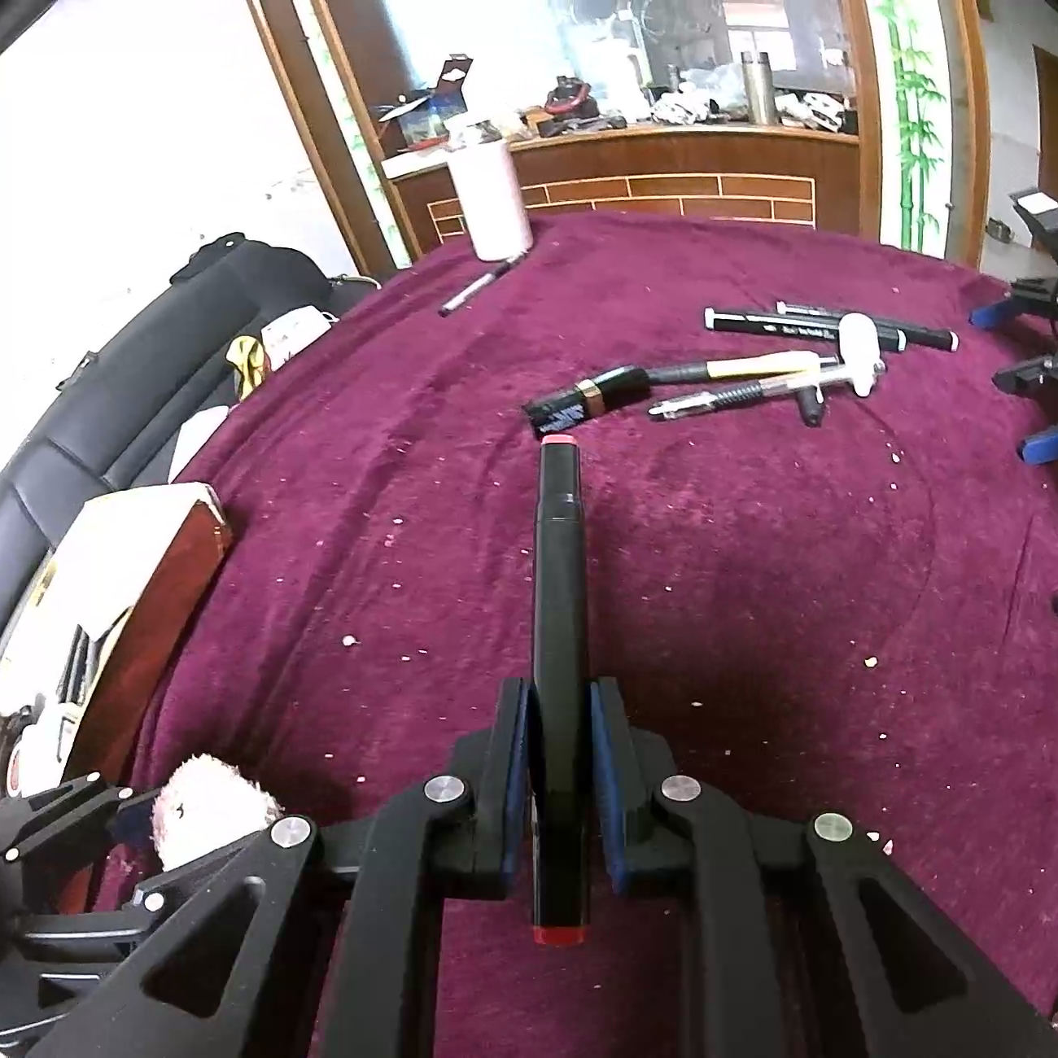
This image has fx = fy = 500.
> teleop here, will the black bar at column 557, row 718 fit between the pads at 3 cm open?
Yes.
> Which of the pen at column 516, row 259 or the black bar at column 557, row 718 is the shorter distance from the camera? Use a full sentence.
Between the pen at column 516, row 259 and the black bar at column 557, row 718, the one closer to the camera is the black bar.
